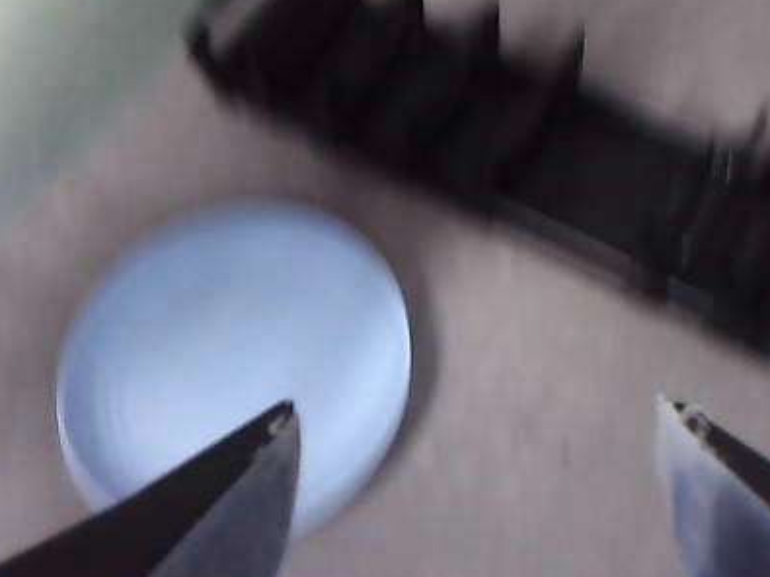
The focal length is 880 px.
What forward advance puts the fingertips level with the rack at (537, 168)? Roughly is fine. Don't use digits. Four hundred thirteen millimetres.
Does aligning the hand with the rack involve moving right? Yes.
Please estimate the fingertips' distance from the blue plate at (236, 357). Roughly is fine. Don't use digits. Four hundred thirteen millimetres.
